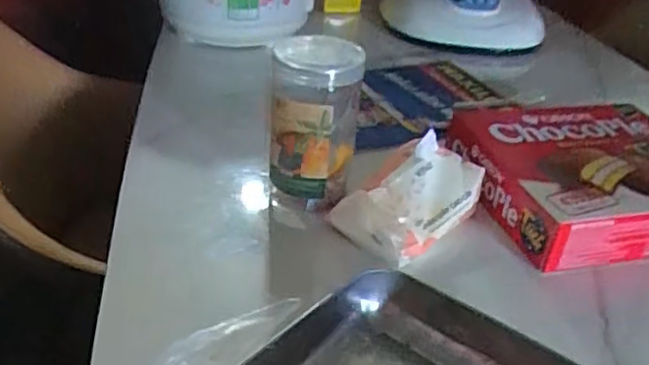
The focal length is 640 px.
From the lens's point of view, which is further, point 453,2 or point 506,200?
point 453,2

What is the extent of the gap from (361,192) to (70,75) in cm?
55.8

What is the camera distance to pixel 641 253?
60.3cm

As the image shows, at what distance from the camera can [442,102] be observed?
88.2 centimetres

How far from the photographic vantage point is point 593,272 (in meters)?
0.587

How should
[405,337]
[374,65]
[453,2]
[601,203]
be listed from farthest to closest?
[453,2] → [374,65] → [601,203] → [405,337]

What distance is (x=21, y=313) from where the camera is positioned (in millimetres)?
604

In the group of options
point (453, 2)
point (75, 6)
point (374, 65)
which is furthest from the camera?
point (75, 6)

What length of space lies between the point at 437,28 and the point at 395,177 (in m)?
0.574

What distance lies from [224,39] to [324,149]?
1.511ft

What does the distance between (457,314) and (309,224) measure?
211mm

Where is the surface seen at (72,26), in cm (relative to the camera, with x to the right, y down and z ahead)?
(-48.8, -30.2, 124.0)

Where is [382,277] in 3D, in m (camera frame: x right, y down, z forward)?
(0.045, 0.073, 0.488)

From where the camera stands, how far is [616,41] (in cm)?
105.8

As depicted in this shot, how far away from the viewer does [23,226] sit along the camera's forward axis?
0.593 metres

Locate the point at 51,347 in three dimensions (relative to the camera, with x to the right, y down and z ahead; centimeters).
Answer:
(-26.7, 16.2, 61.3)

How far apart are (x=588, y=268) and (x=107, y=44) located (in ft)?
3.324

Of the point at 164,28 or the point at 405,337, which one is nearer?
the point at 405,337

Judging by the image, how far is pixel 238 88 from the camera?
102.8cm

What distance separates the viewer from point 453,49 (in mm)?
998

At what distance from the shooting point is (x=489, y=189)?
0.641m

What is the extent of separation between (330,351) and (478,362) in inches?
4.16
